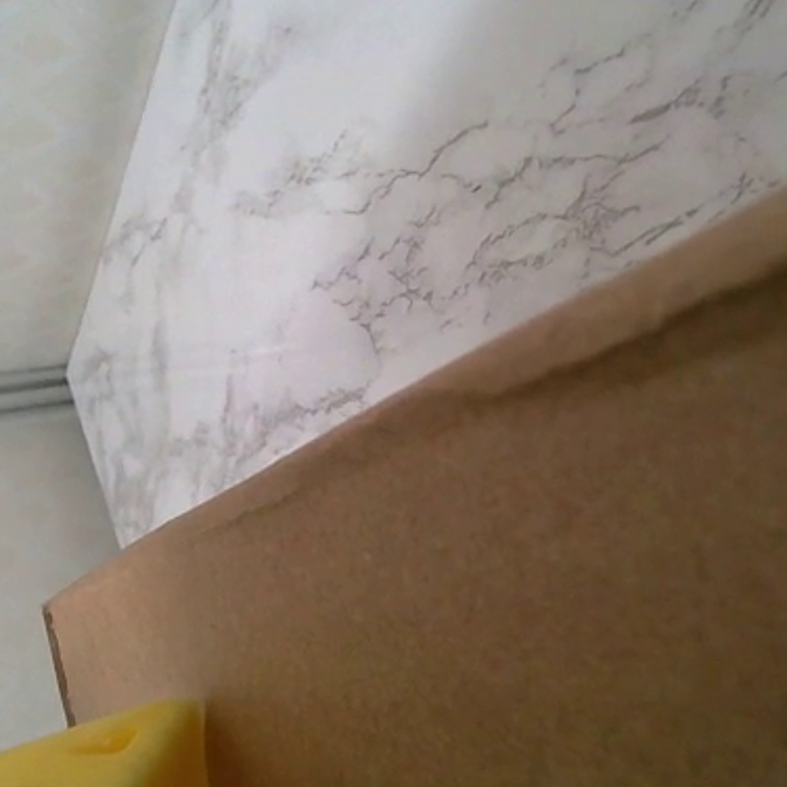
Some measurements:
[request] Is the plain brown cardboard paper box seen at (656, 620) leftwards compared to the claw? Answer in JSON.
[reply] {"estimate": false}
